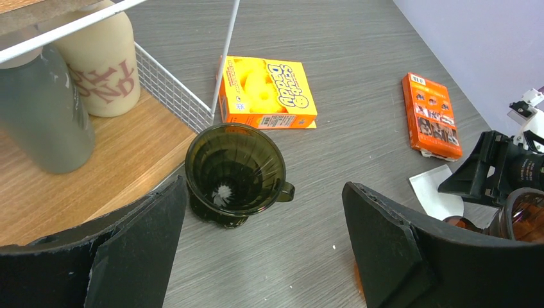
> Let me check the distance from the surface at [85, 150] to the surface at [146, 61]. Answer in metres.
Roughly 0.121 m in a straight line.
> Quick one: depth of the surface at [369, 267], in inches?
Around 4.5 in.
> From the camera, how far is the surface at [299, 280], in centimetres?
I'd say 33.9 cm.
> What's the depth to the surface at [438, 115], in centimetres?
About 54.0 cm from the camera.
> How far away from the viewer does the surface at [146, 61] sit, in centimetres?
The surface at [146, 61] sits about 32.3 cm away.
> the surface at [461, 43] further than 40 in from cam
no
